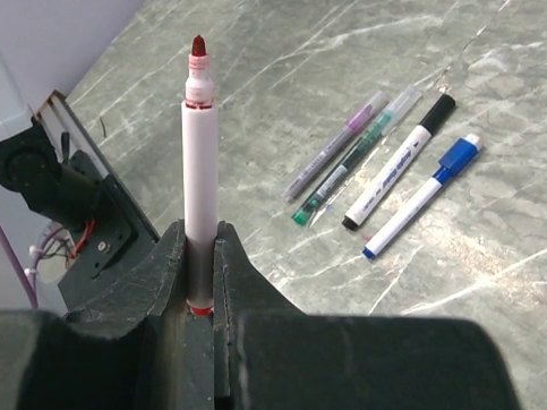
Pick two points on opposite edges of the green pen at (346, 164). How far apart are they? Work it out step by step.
Real size ~ 14.3 cm
Edge pixels: (295, 221), (416, 88)
Size in pixels = sqrt((416 - 295)**2 + (221 - 88)**2) = 180 px
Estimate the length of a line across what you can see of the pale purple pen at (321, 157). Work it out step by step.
Real size ~ 11.7 cm
Edge pixels: (283, 197), (383, 95)
Size in pixels = sqrt((383 - 283)**2 + (197 - 95)**2) = 143 px
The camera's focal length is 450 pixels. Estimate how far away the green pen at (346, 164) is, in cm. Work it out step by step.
Distance from the camera = focal length * real size / size in pixels = 450 * 14.3 / 180 = 35.8 cm
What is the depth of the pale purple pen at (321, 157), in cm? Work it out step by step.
Distance from the camera = focal length * real size / size in pixels = 450 * 11.7 / 143 = 36.8 cm
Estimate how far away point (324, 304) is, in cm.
32.2
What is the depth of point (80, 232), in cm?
51.6
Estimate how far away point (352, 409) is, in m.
0.029
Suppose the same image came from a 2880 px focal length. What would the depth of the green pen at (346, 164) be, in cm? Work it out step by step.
Distance from the camera = focal length * real size / size in pixels = 2880 * 14.3 / 180 = 228.8 cm
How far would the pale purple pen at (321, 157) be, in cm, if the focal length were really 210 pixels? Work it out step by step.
Distance from the camera = focal length * real size / size in pixels = 210 * 11.7 / 143 = 17.2 cm
